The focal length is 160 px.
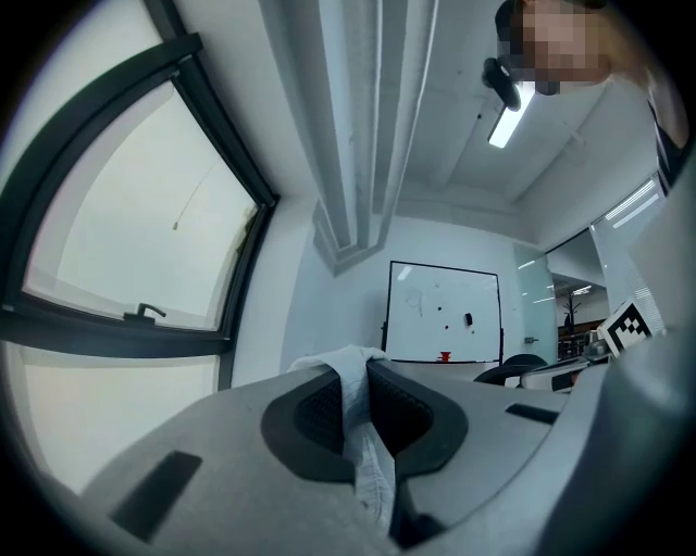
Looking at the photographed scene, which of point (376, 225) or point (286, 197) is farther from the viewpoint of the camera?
point (376, 225)

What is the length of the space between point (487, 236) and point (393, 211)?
1638mm

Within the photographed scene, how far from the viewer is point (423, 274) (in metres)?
1.46

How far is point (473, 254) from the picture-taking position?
1779mm

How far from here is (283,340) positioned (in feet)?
2.20

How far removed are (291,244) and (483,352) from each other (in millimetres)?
1799

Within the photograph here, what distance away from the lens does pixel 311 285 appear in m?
1.12

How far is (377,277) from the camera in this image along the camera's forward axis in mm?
1774

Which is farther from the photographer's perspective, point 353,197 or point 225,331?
point 353,197

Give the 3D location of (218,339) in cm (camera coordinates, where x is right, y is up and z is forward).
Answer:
(-59.7, -27.7, 59.1)

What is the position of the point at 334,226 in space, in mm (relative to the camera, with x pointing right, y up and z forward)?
(-170, 505, 1570)

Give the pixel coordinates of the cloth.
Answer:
(364, 434)

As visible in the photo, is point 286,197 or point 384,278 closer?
point 286,197

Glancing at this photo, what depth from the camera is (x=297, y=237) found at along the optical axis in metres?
0.83

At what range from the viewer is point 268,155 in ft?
2.12

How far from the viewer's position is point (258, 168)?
28.22 inches

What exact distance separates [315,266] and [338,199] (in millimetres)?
561

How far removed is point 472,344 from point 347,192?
170.3 centimetres
